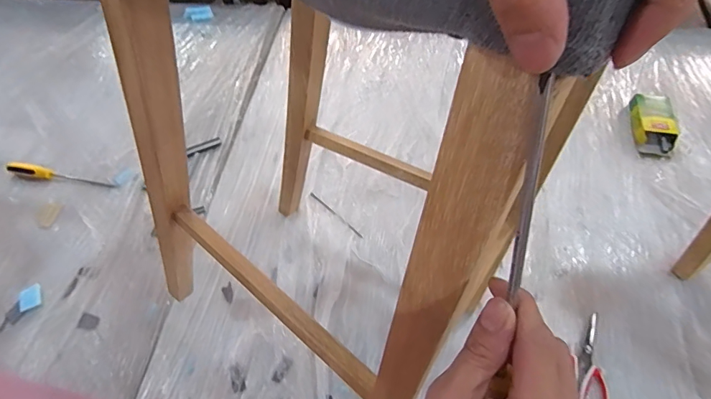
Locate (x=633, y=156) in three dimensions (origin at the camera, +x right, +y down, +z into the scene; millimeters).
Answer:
(616, -95, 953)

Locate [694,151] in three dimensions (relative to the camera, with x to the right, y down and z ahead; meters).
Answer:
(0.739, -0.104, 0.935)

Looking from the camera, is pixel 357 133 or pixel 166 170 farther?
pixel 357 133

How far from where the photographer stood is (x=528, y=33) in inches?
5.87

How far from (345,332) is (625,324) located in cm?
51.4

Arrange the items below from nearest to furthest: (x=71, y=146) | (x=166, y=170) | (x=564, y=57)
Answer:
(x=564, y=57) → (x=166, y=170) → (x=71, y=146)

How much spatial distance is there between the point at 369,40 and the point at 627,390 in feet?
3.199

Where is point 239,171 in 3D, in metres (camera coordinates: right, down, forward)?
(-0.270, -0.066, 0.999)

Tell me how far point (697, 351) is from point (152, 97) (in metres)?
0.940

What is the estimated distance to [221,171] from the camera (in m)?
1.005

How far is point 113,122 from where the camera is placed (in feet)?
3.615

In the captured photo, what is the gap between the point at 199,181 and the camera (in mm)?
992

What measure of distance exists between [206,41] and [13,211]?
25.33 inches

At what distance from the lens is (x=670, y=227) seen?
33.65 inches

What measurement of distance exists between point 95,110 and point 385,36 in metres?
0.801

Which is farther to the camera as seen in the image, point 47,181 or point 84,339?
point 47,181

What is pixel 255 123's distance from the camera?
3.485ft

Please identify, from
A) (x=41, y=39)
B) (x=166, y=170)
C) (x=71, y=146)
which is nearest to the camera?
(x=166, y=170)

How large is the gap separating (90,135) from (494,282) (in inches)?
45.19

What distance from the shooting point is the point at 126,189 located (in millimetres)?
983

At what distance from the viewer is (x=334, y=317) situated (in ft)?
2.658

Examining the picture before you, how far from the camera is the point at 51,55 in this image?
122.6cm
